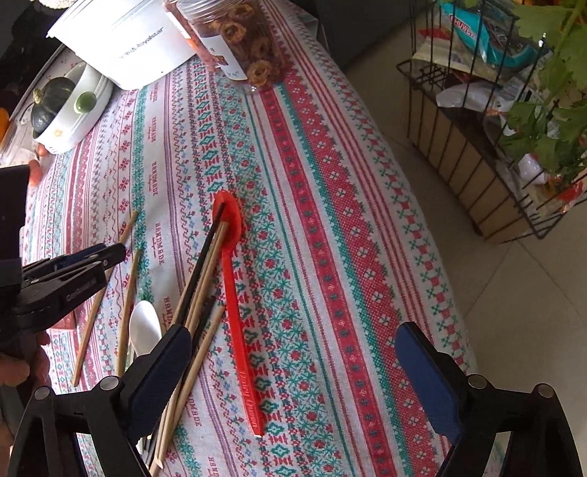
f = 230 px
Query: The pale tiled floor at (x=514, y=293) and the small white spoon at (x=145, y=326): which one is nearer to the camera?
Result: the small white spoon
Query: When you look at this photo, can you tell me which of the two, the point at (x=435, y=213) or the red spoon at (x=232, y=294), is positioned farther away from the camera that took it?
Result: the point at (x=435, y=213)
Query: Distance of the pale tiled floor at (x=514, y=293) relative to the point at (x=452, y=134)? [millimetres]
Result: 337 millimetres
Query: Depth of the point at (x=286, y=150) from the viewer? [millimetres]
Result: 210 millimetres
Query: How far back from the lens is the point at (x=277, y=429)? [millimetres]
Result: 161 millimetres
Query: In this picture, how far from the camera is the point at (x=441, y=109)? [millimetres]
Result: 287 millimetres
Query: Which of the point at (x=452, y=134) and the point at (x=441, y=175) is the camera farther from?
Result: the point at (x=441, y=175)
